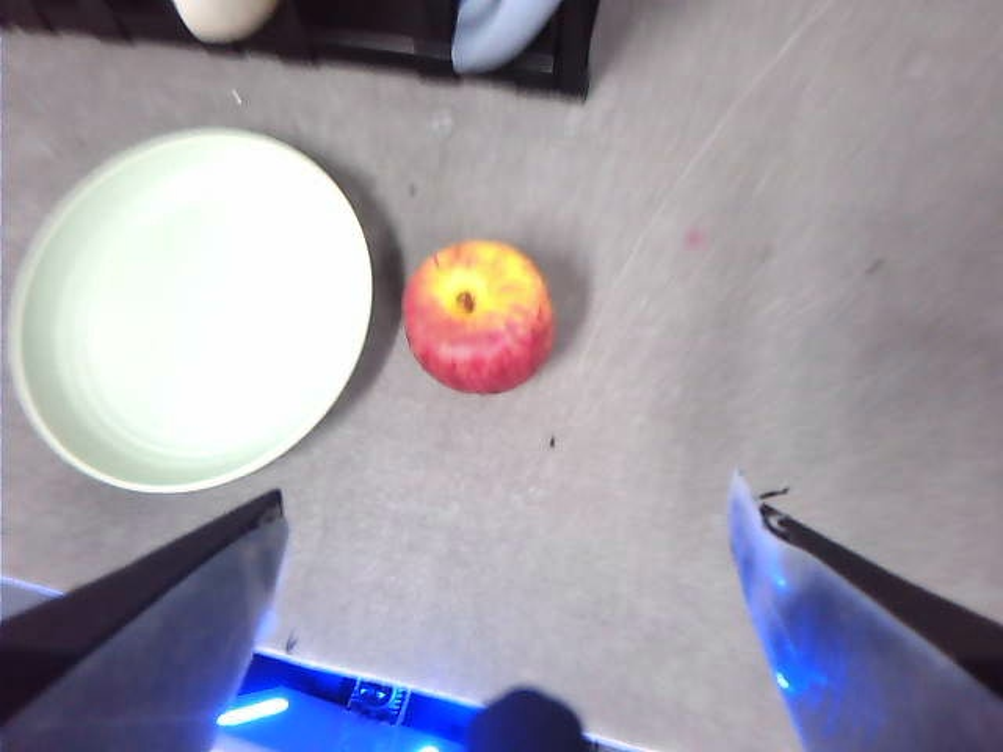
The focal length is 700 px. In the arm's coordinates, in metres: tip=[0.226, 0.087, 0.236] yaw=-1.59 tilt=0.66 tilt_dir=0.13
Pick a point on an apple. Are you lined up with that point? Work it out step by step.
Apple: at (478, 314)
Going straight down, the gripper lands at: (559, 554)
Offset right in the image ≈ -0.034 m
Offset up in the image ≈ 0.101 m
Image right, in the arm's axes = (cos(yaw), sin(yaw)) = (cos(-1.59), sin(-1.59)) = (-0.019, -1.000)
Image up, in the arm's axes = (-sin(yaw), cos(yaw)) = (1.000, -0.019)
Move = offset right * image right + offset up * image up = -0.034 * (-0.019, -1.000) + 0.101 * (1.000, -0.019) = (0.102, 0.032) m
Goal = tip + move = (0.226, 0.087) + (0.102, 0.032) = (0.328, 0.119) m
Distance to move = sqrt(0.102^2 + 0.032^2) = 0.107 m
Lined up (within 0.02 m)? 0.107 >= 0.02, so no
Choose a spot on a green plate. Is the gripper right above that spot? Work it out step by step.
Green plate: at (190, 307)
Going straight down, the gripper lands at: (559, 554)
Offset right in the image ≈ -0.208 m
Offset up in the image ≈ 0.132 m
Image right, in the arm's axes = (cos(yaw), sin(yaw)) = (cos(-1.59), sin(-1.59)) = (-0.019, -1.000)
Image up, in the arm's axes = (-sin(yaw), cos(yaw)) = (1.000, -0.019)
Move = offset right * image right + offset up * image up = -0.208 * (-0.019, -1.000) + 0.132 * (1.000, -0.019) = (0.136, 0.205) m
Goal = tip + move = (0.226, 0.087) + (0.136, 0.205) = (0.362, 0.292) m
Distance to move = sqrt(0.136^2 + 0.205^2) = 0.246 m
Lined up (within 0.02 m)? 0.246 >= 0.02, so no
